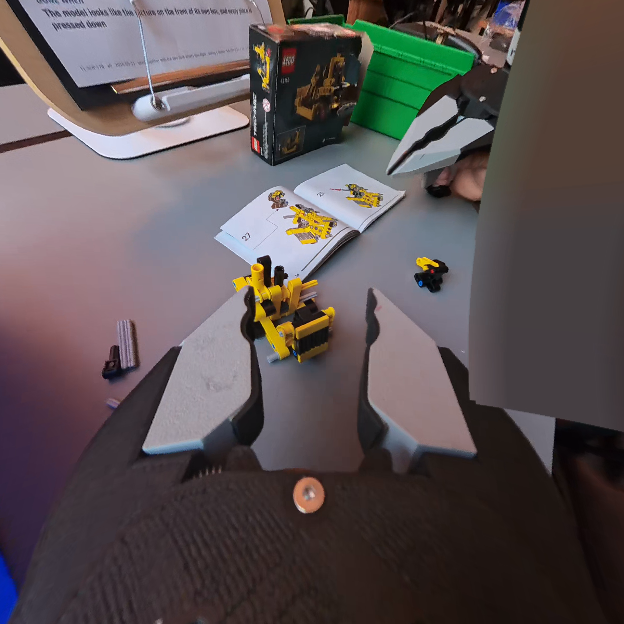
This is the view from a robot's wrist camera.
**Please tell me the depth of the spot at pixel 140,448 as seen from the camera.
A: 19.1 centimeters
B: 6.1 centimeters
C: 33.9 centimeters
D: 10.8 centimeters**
B

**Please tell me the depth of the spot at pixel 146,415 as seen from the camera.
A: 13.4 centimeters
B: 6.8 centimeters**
B

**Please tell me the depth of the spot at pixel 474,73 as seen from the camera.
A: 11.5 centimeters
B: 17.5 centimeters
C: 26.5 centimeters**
C

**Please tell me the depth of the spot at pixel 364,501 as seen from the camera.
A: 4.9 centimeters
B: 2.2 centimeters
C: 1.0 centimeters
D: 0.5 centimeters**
A

